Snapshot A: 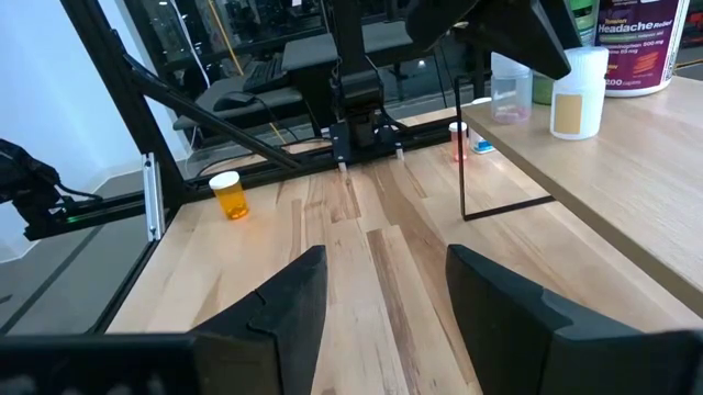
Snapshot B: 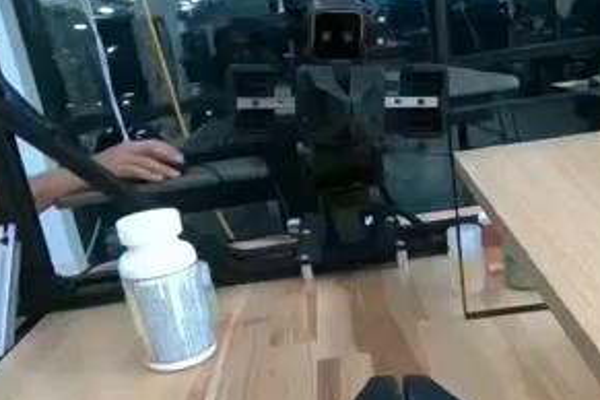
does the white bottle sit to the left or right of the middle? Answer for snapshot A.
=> Right.
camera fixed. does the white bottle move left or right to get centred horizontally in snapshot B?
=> Right.
